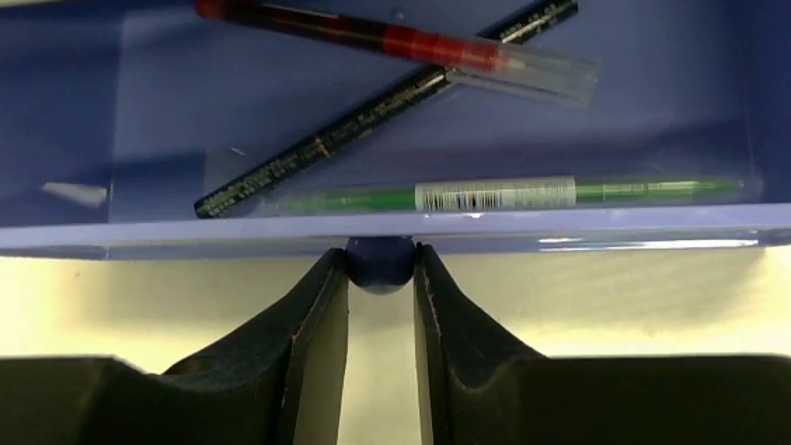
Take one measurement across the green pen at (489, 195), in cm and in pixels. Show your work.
Real size ~ 14.9 cm
Opposite edges: (274, 203), (745, 186)
Size in pixels = sqrt((745 - 274)**2 + (203 - 186)**2) = 471 px
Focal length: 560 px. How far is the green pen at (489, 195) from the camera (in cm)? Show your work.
Distance = focal length * real size / size in pixels = 560 * 14.9 / 471 = 17.7 cm
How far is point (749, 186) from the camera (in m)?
0.16
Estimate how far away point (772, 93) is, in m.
0.16
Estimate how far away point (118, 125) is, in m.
0.20
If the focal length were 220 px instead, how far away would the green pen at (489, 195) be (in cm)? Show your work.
Distance = focal length * real size / size in pixels = 220 * 14.9 / 471 = 7.0 cm
